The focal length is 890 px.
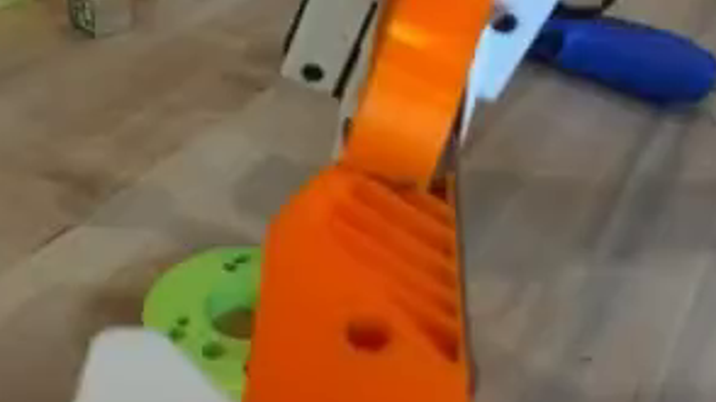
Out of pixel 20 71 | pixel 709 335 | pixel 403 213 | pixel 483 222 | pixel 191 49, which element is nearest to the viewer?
pixel 403 213

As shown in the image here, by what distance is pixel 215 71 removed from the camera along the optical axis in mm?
579

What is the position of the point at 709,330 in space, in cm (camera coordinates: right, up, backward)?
(16.9, -6.2, -43.0)

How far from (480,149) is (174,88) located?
0.19 meters

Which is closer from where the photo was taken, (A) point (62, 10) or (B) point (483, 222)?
(B) point (483, 222)

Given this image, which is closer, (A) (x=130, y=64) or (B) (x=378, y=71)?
(B) (x=378, y=71)

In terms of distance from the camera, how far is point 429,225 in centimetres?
16.3

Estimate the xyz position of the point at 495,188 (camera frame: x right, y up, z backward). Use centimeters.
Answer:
(7.8, 0.7, -50.8)

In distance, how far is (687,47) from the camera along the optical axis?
1.967 ft

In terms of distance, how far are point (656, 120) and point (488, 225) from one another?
0.19 m

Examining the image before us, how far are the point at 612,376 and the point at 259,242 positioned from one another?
179 mm

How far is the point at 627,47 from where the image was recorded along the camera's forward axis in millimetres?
602

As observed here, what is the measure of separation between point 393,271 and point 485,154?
0.40m

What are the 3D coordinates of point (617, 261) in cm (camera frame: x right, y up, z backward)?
(13.5, -3.2, -46.6)

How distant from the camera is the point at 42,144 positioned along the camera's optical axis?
489 millimetres

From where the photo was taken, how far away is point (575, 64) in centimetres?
62.0

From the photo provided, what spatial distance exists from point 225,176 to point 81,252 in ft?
0.32

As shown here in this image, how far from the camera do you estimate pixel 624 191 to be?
522 mm

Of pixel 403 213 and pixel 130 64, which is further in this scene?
pixel 130 64

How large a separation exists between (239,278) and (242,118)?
0.17 metres

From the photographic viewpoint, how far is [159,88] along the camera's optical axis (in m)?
0.55

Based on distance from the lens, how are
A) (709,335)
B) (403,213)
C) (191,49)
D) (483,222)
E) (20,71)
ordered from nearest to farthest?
(403,213), (709,335), (483,222), (20,71), (191,49)

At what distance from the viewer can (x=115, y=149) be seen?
1.623ft
